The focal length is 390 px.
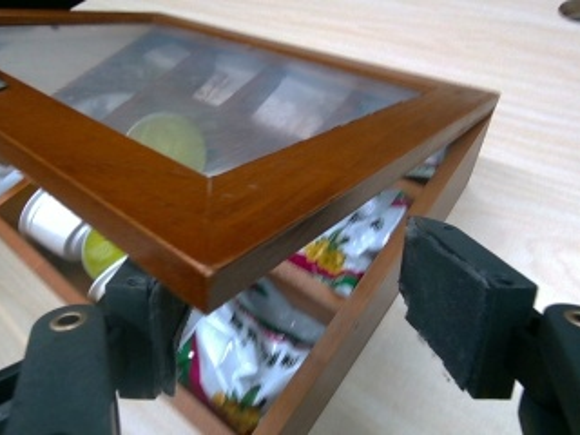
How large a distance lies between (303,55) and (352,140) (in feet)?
0.539

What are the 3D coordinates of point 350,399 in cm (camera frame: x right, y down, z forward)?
(2.6, 8.0, 17.4)

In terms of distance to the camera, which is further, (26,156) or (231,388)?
(231,388)

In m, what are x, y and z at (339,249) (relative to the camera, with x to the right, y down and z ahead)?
(0.021, 0.014, 0.169)

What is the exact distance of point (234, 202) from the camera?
7.4 cm

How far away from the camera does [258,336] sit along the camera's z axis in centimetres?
15.6

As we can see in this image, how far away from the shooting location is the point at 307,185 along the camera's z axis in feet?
0.275

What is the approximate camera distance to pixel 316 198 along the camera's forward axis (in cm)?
8.0

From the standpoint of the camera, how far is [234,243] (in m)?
0.063

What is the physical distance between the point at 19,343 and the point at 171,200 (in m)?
0.199

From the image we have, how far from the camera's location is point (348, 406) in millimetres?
173

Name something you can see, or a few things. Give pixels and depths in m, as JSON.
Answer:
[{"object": "lid", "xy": [180, 209], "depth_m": 0.070}, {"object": "box wall", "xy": [377, 287], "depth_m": 0.150}]

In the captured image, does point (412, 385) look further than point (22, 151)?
Yes

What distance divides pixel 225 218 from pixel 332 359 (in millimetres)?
89

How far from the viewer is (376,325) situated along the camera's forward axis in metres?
0.190

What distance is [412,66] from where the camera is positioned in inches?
12.72

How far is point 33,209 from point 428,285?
205 millimetres

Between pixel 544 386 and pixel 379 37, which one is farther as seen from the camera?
pixel 379 37
